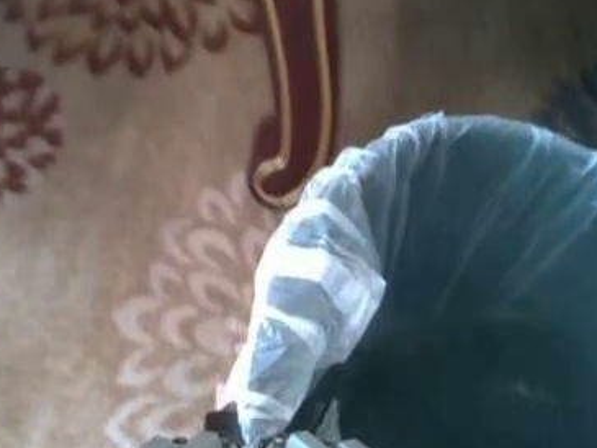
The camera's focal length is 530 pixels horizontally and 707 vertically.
Operator: how about the spot at 254,102, is it farther than 50 centimeters from the camera
Robot: yes
Operator: How far away from the viewer does the spot at 36,51 sit?
Robot: 76.0 centimeters
Operator: From where this photo was taken, how far away is the spot at 59,249?
Robot: 59.9 centimeters
Operator: Verify: the spot at 13,192 has smaller depth from the camera than the spot at 100,383.
Robot: no
Operator: How far is the spot at 175,179 from where the picture was taken?
Robot: 66.6 centimeters
